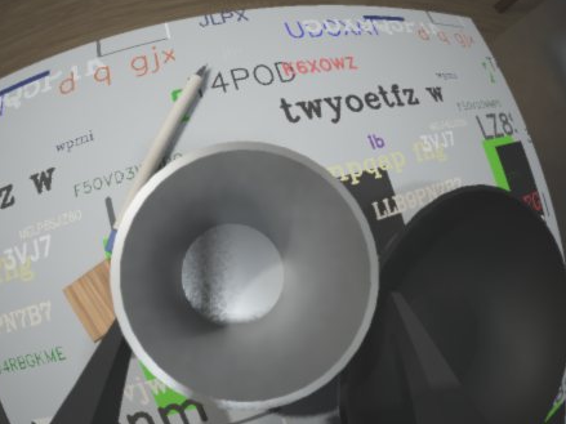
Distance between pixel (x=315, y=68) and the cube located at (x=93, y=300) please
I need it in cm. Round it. About 19 cm
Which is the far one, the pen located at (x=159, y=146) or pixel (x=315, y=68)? Pixel (x=315, y=68)
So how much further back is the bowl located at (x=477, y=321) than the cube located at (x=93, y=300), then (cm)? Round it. About 7 cm
